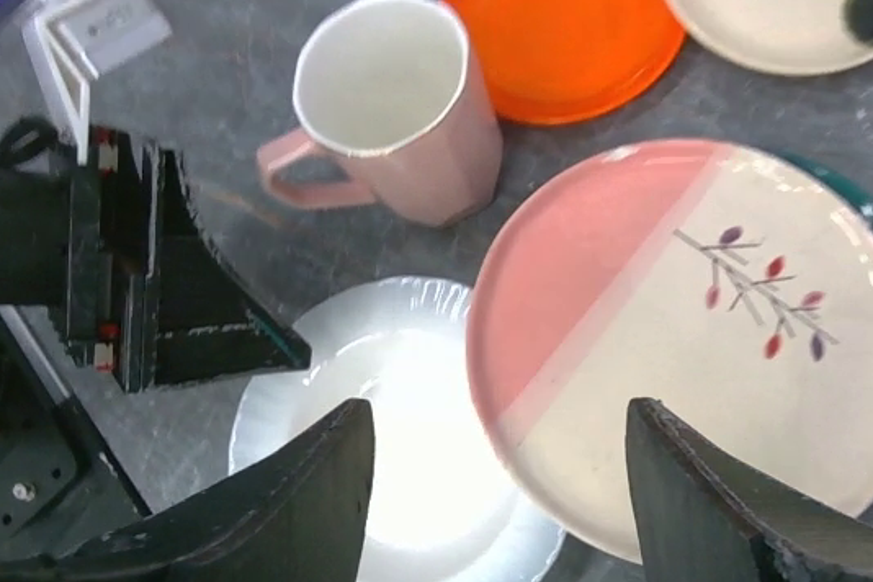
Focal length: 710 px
Q1. If the gripper must move away from the pink mug, should it shift right or left in this view?
A1. Right

Q2. Say the pink-cream plate seen at (690, 285) is blown rightward. Does it drift toward the edge or the middle of the image?
A2. The edge

